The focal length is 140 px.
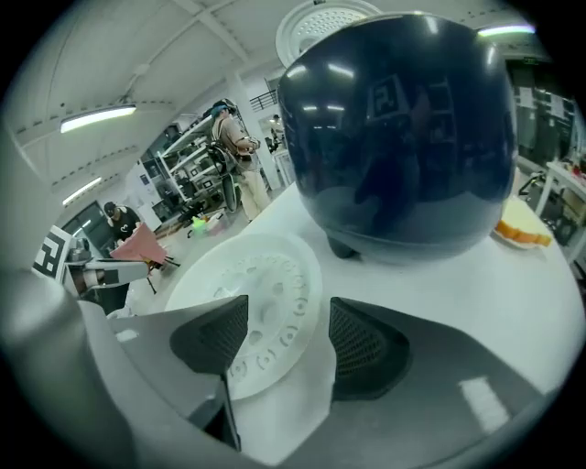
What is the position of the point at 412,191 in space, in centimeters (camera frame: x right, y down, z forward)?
(8.1, -2.6, 7.3)

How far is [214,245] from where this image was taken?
1.935 meters

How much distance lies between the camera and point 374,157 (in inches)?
3.09

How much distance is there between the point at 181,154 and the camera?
8.437ft

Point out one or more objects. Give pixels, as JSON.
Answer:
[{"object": "dark blue rice cooker", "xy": [403, 127]}, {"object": "white perforated steamer tray", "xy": [258, 272]}]

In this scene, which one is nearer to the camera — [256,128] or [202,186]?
[256,128]

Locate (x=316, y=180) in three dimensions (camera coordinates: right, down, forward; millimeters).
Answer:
(25, -48, 128)

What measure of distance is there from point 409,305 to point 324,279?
0.101m

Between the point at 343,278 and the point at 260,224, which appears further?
the point at 260,224

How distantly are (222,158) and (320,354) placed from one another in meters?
1.614

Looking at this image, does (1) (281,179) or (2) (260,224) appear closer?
(2) (260,224)

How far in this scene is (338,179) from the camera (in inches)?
4.26

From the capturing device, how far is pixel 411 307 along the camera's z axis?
0.103 m

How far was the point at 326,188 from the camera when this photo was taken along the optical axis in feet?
0.405

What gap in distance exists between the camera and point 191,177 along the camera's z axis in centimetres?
274.3

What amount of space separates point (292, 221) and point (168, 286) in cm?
231.5

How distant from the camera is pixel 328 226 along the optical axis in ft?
0.513

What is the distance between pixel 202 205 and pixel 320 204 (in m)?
3.208
